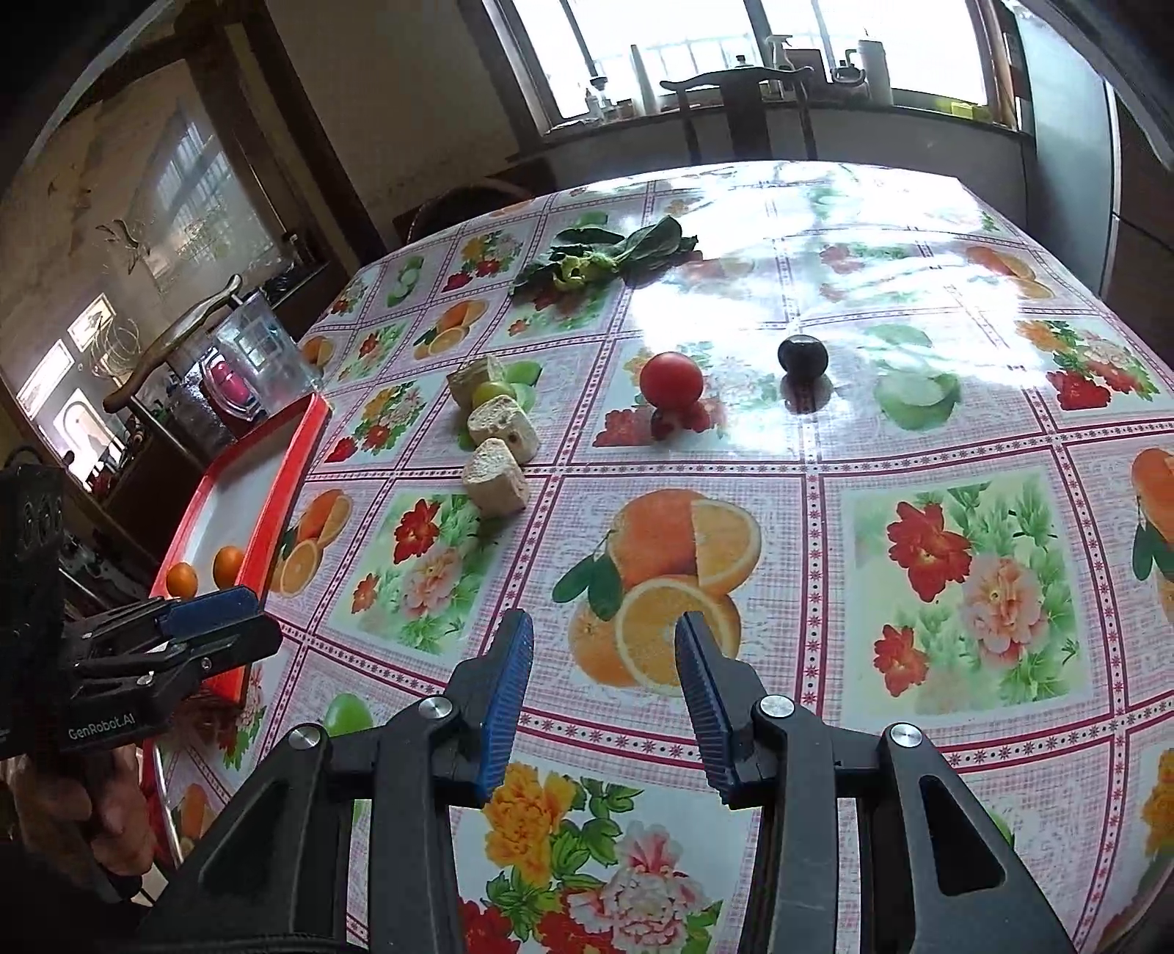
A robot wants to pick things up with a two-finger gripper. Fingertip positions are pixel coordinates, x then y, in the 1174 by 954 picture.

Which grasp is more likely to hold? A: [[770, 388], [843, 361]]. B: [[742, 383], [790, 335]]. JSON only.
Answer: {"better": "A", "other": "slips"}

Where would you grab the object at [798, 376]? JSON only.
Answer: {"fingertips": [[772, 341], [841, 404]]}

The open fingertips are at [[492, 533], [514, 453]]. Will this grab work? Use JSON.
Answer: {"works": true}

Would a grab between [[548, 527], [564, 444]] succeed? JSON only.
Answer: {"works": false, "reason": "misses"}

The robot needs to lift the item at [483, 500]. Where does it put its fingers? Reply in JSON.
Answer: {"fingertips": [[461, 521], [543, 463]]}

